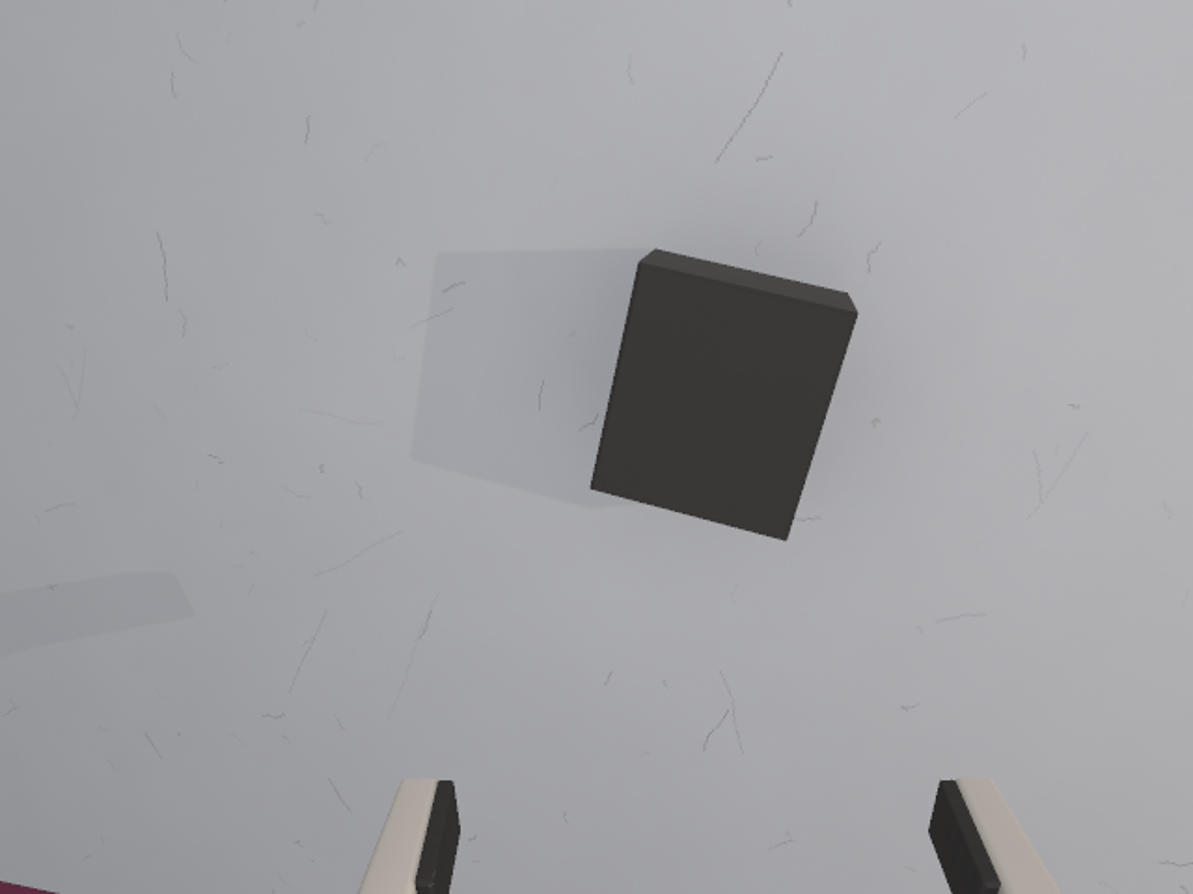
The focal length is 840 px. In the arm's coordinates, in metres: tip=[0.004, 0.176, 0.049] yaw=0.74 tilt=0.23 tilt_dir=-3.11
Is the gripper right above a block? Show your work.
Block: at (722, 392)
Going straight down, the gripper lands at: (727, 529)
Error right in the picture ≈ -0.001 m
Error up in the picture ≈ 0.043 m
Picture right, in the arm's axes = (cos(yaw), sin(yaw)) = (cos(0.74), sin(0.74)) = (0.738, 0.674)
Picture up, in the arm's axes = (-sin(yaw), cos(yaw)) = (-0.674, 0.738)
Move = error right * picture right + error up * picture up = -0.001 * (0.738, 0.674) + 0.043 * (-0.674, 0.738) = (-0.030, 0.031) m
Target = tip + move = (0.004, 0.176) + (-0.030, 0.031) = (-0.026, 0.207) m
Length of the move = sqrt((-0.030)^2 + 0.031^2) = 0.043 m
Lined up (within 0.02 m)? 0.043 >= 0.02, so no
